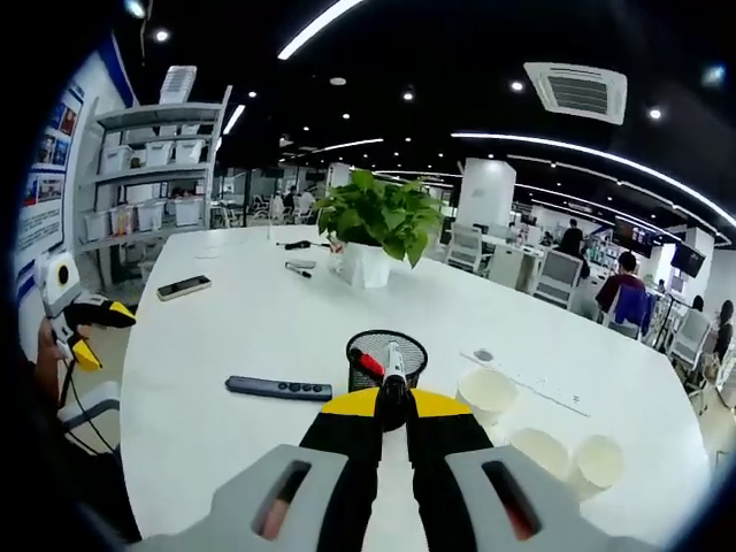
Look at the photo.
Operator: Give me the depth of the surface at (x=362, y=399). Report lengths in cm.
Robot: 9.8 centimetres
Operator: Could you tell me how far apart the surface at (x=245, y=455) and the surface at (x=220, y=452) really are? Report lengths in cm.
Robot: 3.3 centimetres
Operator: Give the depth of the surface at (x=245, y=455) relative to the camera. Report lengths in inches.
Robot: 7.3 inches
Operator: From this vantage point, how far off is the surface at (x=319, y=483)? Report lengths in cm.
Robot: 4.3 centimetres
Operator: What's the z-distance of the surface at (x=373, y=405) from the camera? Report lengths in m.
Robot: 0.092 metres
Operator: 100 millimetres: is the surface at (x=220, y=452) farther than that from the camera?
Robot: yes
